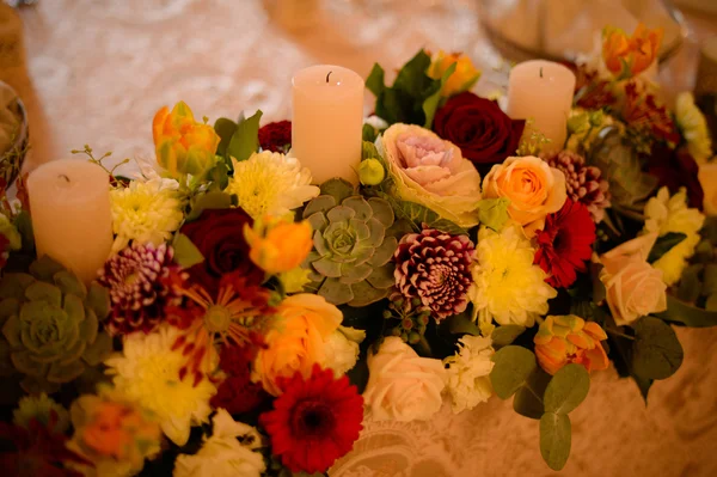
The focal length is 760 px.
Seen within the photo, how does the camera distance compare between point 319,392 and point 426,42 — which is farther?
point 426,42

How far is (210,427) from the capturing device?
655 millimetres

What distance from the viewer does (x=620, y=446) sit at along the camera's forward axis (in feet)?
3.56

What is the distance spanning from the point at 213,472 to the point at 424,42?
3.81 ft

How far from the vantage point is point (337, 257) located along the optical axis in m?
0.70

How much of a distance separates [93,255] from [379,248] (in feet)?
0.84

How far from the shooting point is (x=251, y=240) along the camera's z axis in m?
0.59

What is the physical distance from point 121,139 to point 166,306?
69 cm

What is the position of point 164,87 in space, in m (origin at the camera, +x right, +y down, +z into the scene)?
(-0.35, -0.27, 1.37)

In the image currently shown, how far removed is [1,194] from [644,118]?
75 cm

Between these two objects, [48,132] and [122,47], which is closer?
[48,132]

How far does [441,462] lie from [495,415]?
83mm

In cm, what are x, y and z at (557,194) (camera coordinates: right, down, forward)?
(21, -5, 79)

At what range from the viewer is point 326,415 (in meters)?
0.65

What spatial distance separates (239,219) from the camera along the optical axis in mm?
652

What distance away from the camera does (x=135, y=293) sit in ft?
2.06

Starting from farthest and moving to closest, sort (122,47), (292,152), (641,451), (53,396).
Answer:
1. (122,47)
2. (641,451)
3. (292,152)
4. (53,396)

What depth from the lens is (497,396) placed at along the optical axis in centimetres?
82

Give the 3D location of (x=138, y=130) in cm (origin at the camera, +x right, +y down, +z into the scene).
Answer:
(-36, -18, 125)

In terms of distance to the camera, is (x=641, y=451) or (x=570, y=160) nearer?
(x=570, y=160)

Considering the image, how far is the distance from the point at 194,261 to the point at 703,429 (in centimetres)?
92

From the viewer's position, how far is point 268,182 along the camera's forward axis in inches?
27.2

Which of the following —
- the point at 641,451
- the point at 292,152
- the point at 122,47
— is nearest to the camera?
the point at 292,152
